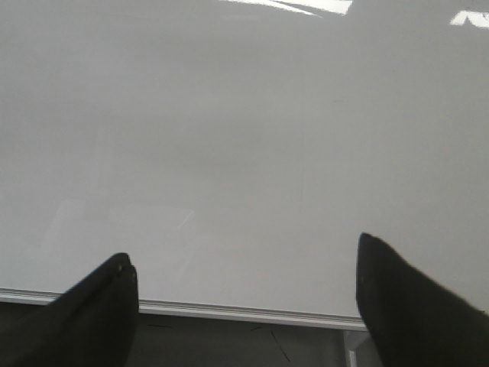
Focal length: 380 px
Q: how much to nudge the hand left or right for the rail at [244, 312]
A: Left by 0.2 cm.
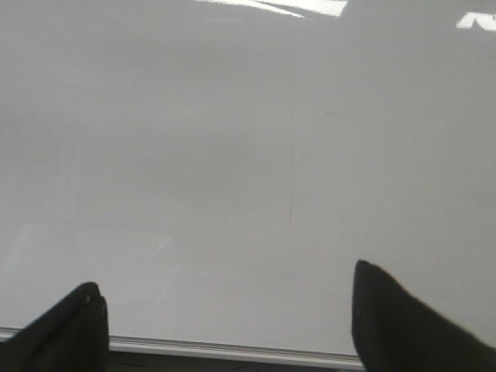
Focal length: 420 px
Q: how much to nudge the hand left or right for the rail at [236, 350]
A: Right by 0.7 cm.
